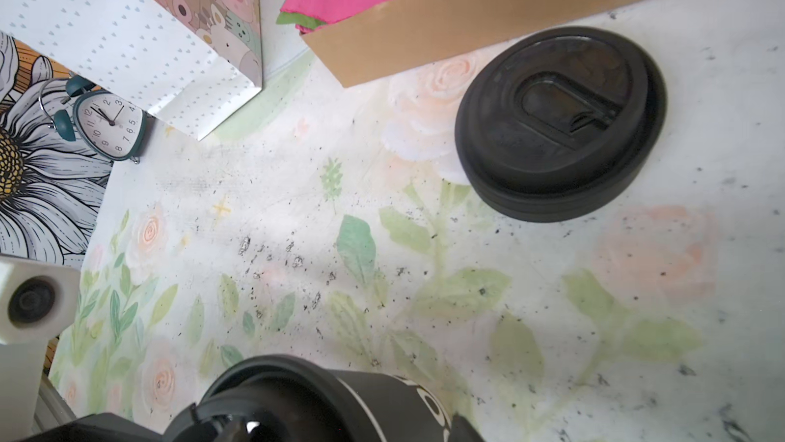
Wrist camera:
How big is the gap between the gripper tips and the lid at (561, 108)? In inches, please.
6.2 inches
